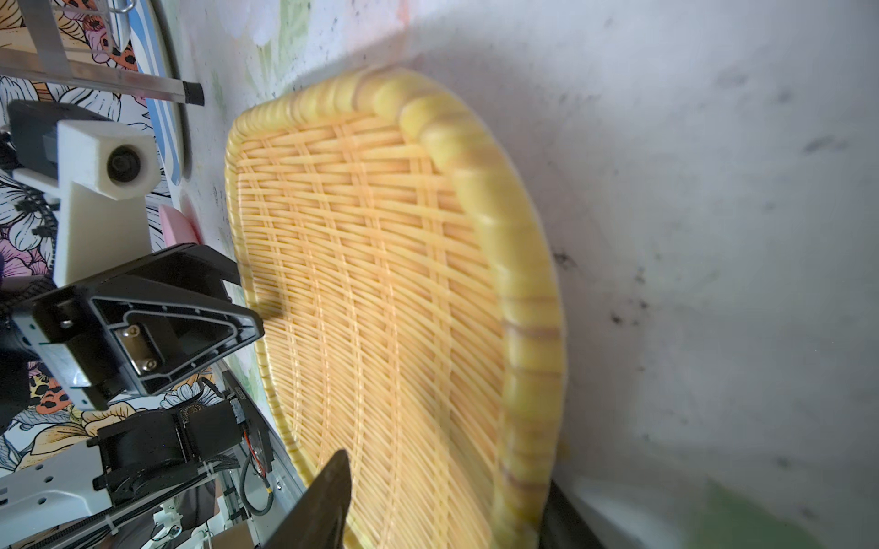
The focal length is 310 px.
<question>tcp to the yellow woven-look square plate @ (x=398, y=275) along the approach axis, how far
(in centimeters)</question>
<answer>3.0 cm.</answer>
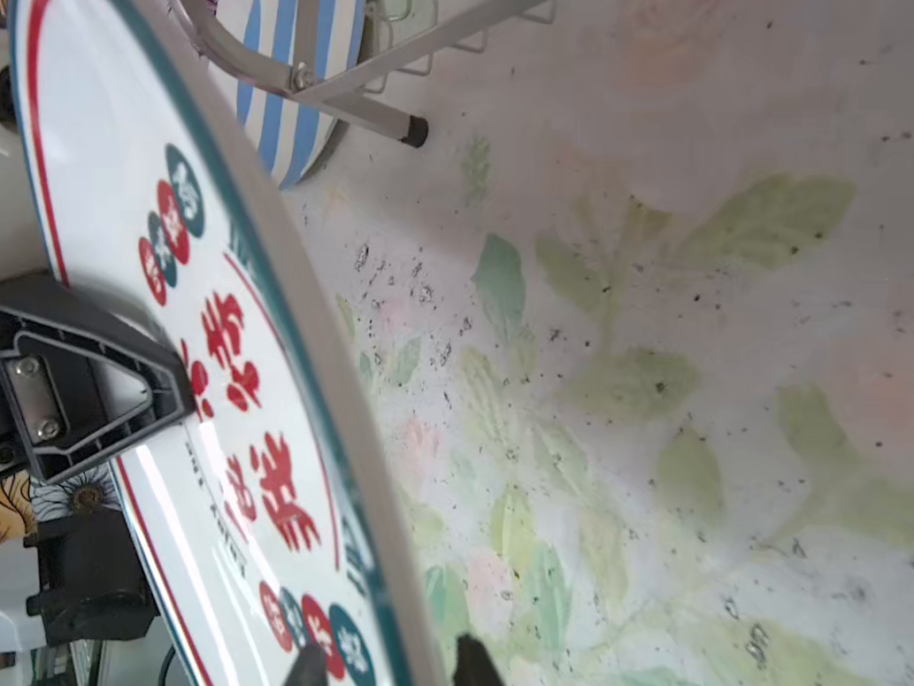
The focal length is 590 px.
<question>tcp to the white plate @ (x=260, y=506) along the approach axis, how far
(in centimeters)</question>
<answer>4.0 cm.</answer>
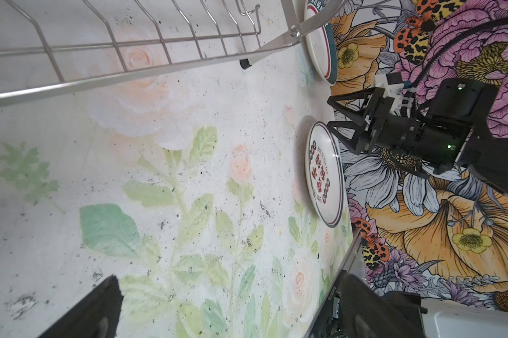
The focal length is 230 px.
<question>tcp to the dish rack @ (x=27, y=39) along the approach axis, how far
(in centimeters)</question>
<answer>9.2 cm.</answer>
